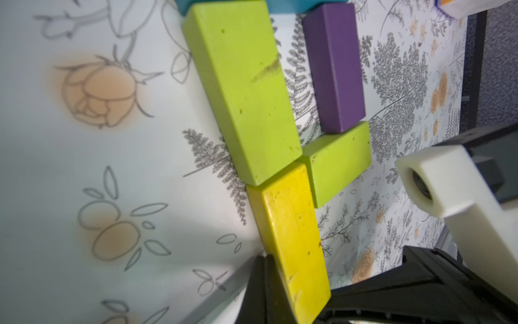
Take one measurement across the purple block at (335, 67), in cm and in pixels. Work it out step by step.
Actual size ≈ 3.0 cm
Edges: (310, 71), (361, 64)
Size in pixels = √((361 − 310)² + (71 − 64)²) = 51 px
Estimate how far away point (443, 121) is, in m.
0.291
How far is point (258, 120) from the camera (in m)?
0.071
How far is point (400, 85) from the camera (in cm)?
18.0
